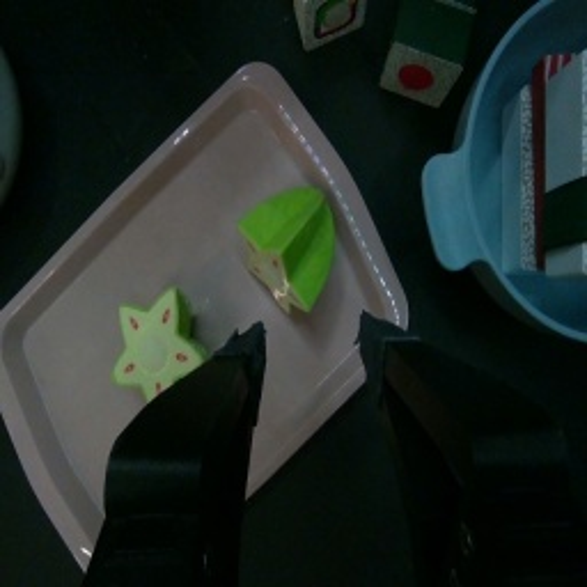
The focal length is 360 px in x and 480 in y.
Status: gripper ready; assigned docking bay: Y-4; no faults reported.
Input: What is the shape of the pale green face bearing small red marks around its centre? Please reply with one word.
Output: Star
Input: Is the point at (95,448) at a shallower depth than the spot @ (157,345)? Reply YES or NO.
Output: NO
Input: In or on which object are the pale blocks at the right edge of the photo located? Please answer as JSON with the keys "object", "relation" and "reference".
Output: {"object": "pale blocks", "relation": "in", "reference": "blue bowl"}
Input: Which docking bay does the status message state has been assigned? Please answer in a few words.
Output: Docking bay Y-4
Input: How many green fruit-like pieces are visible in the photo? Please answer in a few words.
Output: Two green pieces
Input: Which object lies further away from the lens, the blue pot @ (448,212) or the pink tray @ (92,459)? Reply in plain English.
Output: The more distant is the pink tray.
Input: Depth check: which is nearer the camera, the spot @ (294,241) or the point at (462,390)? Reply in plain English.
Output: The point at (462,390), I think.
